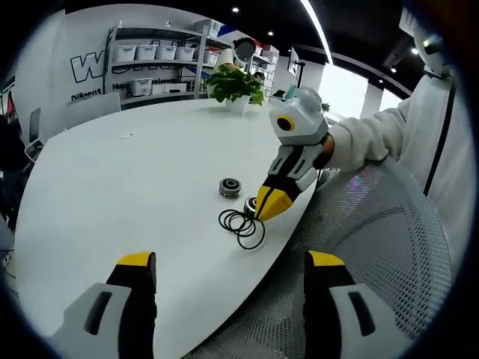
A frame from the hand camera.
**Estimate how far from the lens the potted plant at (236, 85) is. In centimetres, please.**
approximately 78.9cm

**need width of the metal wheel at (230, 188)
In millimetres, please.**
approximately 41mm

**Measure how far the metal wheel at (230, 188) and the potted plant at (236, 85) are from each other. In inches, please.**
approximately 29.7in

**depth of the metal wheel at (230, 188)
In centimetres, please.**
approximately 29.0cm

